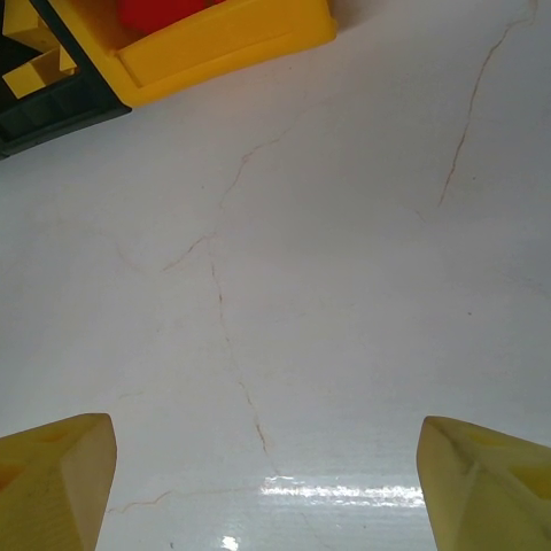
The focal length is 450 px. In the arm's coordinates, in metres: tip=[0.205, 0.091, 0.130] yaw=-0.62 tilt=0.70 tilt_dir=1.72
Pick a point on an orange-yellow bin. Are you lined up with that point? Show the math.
Orange-yellow bin: at (233, 35)
Where the gripper would land if it went straight down: (404, 356)
Error right in the image: about -0.064 m
Error up in the image: about 0.141 m
Image right, in the arm's axes = (cos(yaw), sin(yaw)) = (cos(-0.62), sin(-0.62)) = (0.814, -0.581)
Image up, in the arm's axes = (-sin(yaw), cos(yaw)) = (0.581, 0.814)
Move = error right * image right + error up * image up = -0.064 * (0.814, -0.581) + 0.141 * (0.581, 0.814) = (0.030, 0.152) m
Target = tip + move = (0.205, 0.091) + (0.030, 0.152) = (0.235, 0.243) m
Length of the move = sqrt(0.030^2 + 0.152^2) = 0.155 m
Lined up (within 0.02 m)? 0.155 >= 0.02, so no
